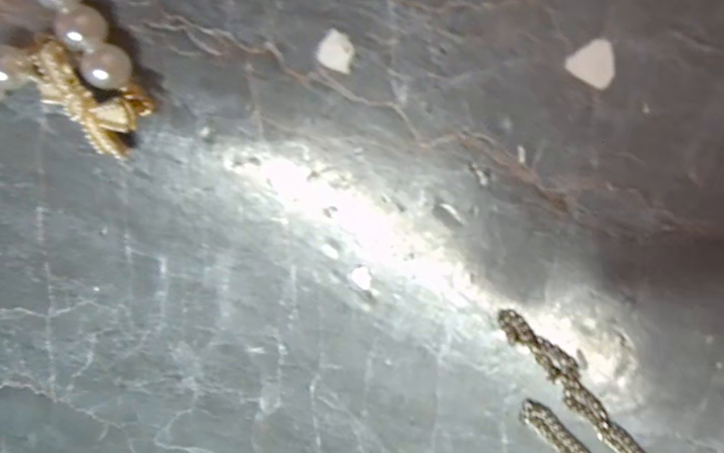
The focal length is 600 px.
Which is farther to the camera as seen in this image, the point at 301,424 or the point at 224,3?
the point at 301,424

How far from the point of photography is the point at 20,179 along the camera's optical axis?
15.2 centimetres

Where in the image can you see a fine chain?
(605, 426)

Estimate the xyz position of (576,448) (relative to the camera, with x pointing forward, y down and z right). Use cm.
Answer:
(13.1, 4.6, 4.8)

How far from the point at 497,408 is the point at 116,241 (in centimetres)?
8.8

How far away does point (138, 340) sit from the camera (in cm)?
15.8

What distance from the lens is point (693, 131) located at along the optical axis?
0.329 feet

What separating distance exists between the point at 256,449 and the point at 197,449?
0.047 ft

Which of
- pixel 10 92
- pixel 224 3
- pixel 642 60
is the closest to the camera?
pixel 642 60

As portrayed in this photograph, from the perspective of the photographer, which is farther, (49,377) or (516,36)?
(49,377)

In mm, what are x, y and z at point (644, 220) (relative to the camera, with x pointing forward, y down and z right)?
(109, -1, 55)

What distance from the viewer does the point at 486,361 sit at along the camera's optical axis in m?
0.132

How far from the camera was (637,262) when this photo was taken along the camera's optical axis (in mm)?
113

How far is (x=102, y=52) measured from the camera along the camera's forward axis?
12.9 cm

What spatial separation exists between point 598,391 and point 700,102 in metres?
0.062

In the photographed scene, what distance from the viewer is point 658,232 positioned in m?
0.109

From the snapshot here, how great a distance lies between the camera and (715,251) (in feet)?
0.349

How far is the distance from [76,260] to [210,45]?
0.184ft
